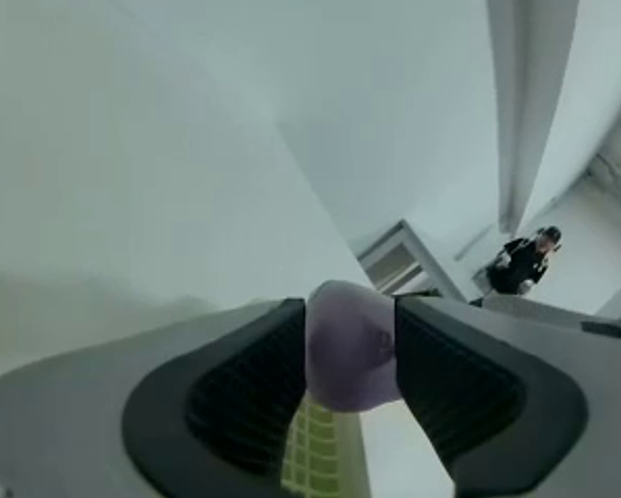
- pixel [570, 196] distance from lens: 4.023 metres
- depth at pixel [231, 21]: 0.377 metres
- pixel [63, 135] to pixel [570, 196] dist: 5.760 metres
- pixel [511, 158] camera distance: 1.553 metres
